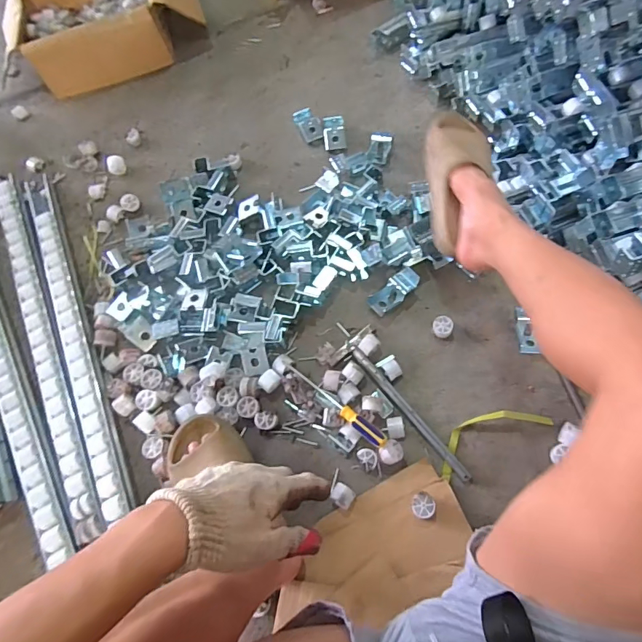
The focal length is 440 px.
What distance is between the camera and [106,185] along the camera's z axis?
105.4 centimetres

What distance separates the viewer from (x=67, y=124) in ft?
3.816

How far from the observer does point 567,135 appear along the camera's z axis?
757 mm

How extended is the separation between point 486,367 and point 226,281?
506 millimetres

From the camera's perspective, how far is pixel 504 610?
1.356 feet

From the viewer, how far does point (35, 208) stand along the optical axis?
1.022 metres

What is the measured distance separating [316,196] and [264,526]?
72.8 cm

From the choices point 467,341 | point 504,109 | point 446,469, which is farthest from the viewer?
point 504,109

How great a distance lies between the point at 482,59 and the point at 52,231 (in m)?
0.989

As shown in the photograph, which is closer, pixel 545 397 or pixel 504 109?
pixel 545 397

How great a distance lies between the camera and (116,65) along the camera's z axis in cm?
117.3

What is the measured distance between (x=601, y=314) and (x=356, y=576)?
1.614 feet

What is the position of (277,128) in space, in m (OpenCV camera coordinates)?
(-0.095, -0.461, 1.058)

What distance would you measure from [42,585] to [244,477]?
0.143 meters

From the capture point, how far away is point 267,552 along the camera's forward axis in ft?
1.238

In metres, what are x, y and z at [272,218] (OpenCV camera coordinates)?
(-0.091, -0.210, 0.911)

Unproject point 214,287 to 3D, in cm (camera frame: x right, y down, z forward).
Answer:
(-19.7, -6.7, 87.9)

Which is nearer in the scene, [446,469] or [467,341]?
[446,469]

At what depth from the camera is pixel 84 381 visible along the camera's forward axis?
2.731 ft

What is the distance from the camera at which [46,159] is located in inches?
44.34

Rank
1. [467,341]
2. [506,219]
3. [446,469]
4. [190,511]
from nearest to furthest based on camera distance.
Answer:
[190,511]
[506,219]
[446,469]
[467,341]

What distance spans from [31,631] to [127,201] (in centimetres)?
86.9

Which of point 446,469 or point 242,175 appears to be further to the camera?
point 242,175
